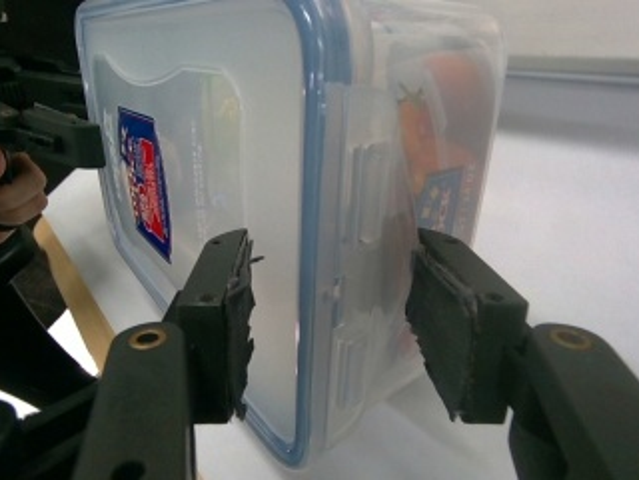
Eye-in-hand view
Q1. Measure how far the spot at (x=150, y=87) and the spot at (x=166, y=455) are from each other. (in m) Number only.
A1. 0.162

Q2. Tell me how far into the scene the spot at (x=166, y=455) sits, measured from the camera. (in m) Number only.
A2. 0.046

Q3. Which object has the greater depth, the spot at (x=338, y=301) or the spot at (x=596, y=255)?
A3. spot at (x=596, y=255)

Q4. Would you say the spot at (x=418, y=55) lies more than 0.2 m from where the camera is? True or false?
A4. False

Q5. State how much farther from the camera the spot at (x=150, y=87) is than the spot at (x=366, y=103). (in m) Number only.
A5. 0.090

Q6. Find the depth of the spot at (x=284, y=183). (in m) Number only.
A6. 0.094

